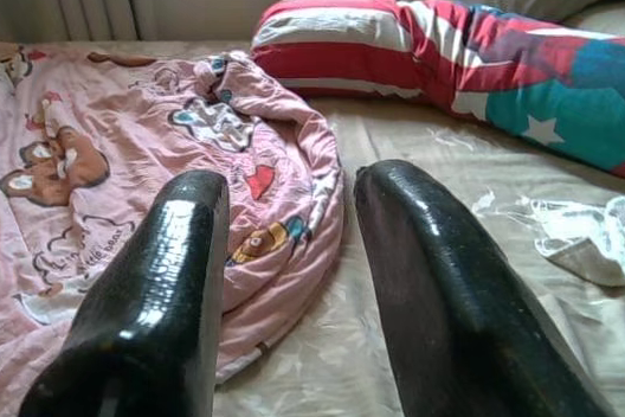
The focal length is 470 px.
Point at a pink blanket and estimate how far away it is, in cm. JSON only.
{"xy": [39, 151], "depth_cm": 78.3}
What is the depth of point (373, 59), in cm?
90.3
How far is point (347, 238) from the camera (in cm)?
64.0
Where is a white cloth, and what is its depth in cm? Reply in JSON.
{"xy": [597, 243], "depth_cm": 60.1}
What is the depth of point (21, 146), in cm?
79.5
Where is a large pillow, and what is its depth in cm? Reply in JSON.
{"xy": [573, 91], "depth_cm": 72.1}
